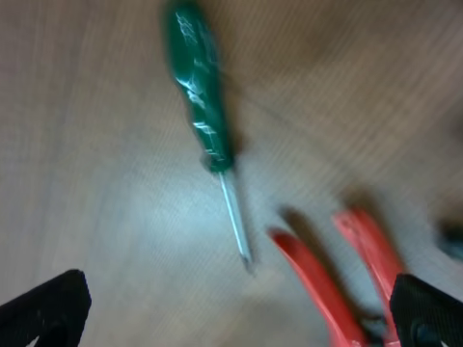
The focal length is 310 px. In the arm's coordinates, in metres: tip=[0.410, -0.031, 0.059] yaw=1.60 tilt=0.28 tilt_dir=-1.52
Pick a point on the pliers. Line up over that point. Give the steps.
Pliers: pixel (354, 223)
Spot straight below the gripper: (278, 187)
Gap right in the image: about 0.036 m
Gap up in the image: about -0.004 m
Image right, in the arm's axes = (cos(yaw), sin(yaw)) = (cos(1.60), sin(1.60)) = (-0.029, 1.000)
Image up, in the arm's axes = (-sin(yaw), cos(yaw)) = (-1.000, -0.029)
Move = gap right * image right + gap up * image up = 0.036 * (-0.029, 1.000) + (-0.004) * (-1.000, -0.029) = (0.003, 0.036) m
Target = tip + move = (0.410, -0.031) + (0.003, 0.036) = (0.413, 0.005) m
Distance to move = sqrt(0.003^2 + 0.036^2) = 0.036 m
Lined up to begin with (within 0.02 m)? 0.036 >= 0.02, so no
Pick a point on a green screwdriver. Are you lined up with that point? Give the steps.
Green screwdriver: pixel (189, 41)
Spot straight below the gripper: (278, 187)
Gap right in the image: about -0.036 m
Gap up in the image: about 0.067 m
Image right, in the arm's axes = (cos(yaw), sin(yaw)) = (cos(1.60), sin(1.60)) = (-0.029, 1.000)
Image up, in the arm's axes = (-sin(yaw), cos(yaw)) = (-1.000, -0.029)
Move = gap right * image right + gap up * image up = -0.036 * (-0.029, 1.000) + 0.067 * (-1.000, -0.029) = (-0.066, -0.038) m
Target = tip + move = (0.410, -0.031) + (-0.066, -0.038) = (0.344, -0.069) m
Distance to move = sqrt((-0.066)^2 + (-0.038)^2) = 0.076 m
Lined up (within 0.02 m)? 0.076 >= 0.02, so no
